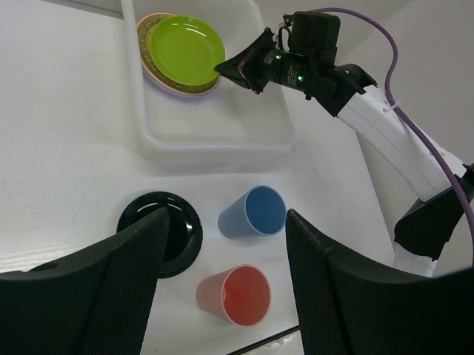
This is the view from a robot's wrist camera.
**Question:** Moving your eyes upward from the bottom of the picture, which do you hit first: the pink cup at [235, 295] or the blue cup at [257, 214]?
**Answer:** the pink cup

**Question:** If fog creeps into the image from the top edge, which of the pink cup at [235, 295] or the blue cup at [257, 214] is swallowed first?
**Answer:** the blue cup

